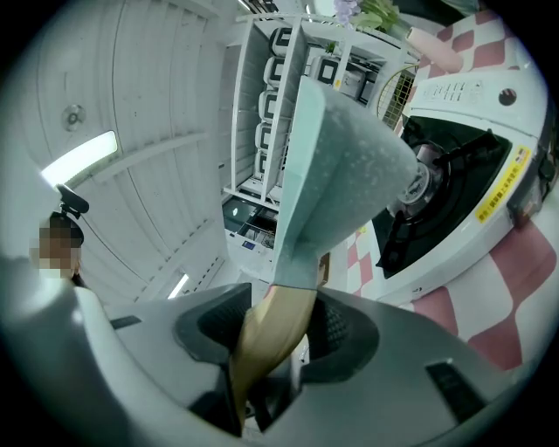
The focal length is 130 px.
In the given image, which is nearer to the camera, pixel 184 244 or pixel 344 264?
pixel 344 264

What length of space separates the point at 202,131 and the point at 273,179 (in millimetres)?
1481

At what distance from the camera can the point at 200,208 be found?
253.4cm

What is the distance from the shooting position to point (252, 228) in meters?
5.280

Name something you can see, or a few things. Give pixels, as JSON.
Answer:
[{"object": "pan", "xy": [341, 166]}, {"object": "stove", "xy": [472, 183]}, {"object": "handle", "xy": [266, 345]}]

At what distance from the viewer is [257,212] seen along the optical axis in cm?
562.1

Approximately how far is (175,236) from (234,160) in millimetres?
1843

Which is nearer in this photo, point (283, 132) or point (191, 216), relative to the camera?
point (283, 132)

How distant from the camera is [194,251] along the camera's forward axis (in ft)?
8.917

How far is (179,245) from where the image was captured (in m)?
2.248

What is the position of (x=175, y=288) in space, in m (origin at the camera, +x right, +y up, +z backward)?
(-1.996, -1.295, -2.023)

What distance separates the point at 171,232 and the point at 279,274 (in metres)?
2.681

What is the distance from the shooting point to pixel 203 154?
1.969m

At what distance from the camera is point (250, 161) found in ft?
5.695

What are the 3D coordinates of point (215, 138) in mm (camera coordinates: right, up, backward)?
(-1109, 1467, -1955)

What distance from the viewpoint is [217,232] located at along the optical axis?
3.381 metres

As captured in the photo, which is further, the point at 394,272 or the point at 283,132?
the point at 283,132

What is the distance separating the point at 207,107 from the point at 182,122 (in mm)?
518
